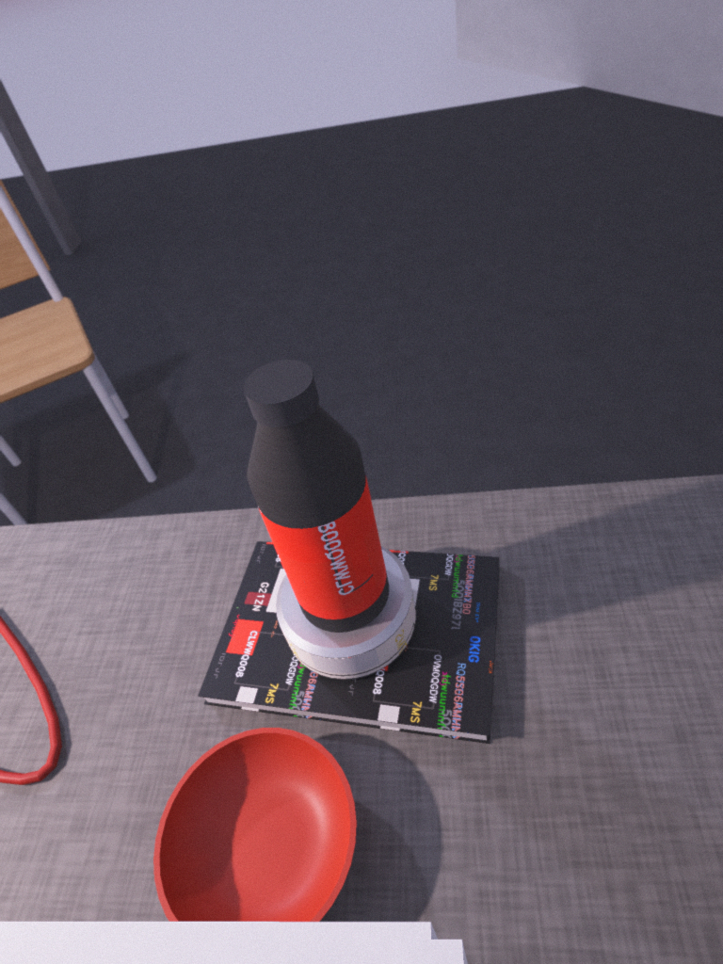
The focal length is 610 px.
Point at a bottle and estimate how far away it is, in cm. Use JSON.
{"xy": [314, 500], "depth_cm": 27.4}
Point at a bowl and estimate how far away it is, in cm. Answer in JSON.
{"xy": [256, 832], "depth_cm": 32.8}
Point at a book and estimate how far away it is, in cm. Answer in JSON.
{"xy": [391, 697], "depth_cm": 36.0}
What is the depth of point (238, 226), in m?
3.141
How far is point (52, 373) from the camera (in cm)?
154.3
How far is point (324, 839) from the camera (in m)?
0.320
